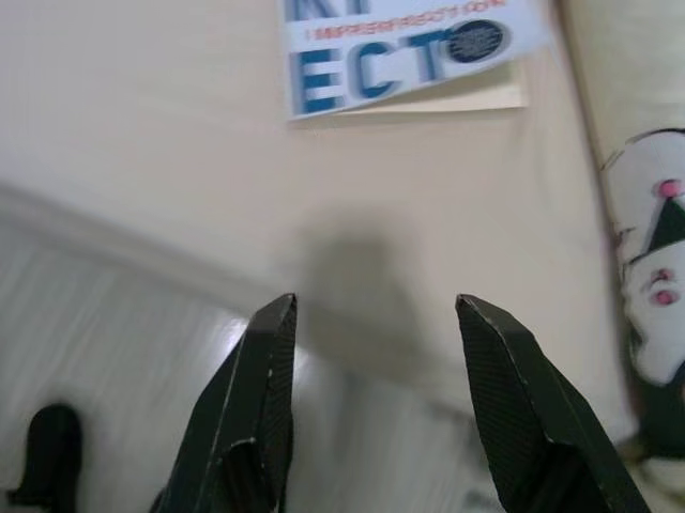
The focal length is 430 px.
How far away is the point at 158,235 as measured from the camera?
25.8 cm

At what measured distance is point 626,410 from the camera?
257mm

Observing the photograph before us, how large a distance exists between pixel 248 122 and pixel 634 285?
24.5 centimetres

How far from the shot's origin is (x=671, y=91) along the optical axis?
0.23 m

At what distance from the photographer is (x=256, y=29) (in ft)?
0.91

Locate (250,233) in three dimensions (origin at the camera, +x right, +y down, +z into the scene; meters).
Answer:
(-0.055, -0.009, 0.260)

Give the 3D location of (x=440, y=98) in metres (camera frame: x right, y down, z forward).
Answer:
(0.065, -0.098, 0.283)

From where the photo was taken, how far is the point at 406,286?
26.6 centimetres

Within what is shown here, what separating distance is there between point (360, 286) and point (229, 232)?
85mm

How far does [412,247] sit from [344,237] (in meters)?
0.04

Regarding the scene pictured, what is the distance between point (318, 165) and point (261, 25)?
0.328 feet

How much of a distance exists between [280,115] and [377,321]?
14.1 cm

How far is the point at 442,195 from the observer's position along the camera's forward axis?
27.6 cm

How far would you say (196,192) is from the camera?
26.1cm

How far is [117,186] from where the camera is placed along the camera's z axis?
258mm

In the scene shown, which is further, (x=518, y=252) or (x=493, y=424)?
(x=518, y=252)

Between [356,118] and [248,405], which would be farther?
[356,118]

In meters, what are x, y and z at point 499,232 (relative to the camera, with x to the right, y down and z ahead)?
(0.101, -0.010, 0.277)

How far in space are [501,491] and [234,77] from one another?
266 mm

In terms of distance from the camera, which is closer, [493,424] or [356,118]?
[493,424]

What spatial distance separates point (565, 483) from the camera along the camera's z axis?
2.61 inches
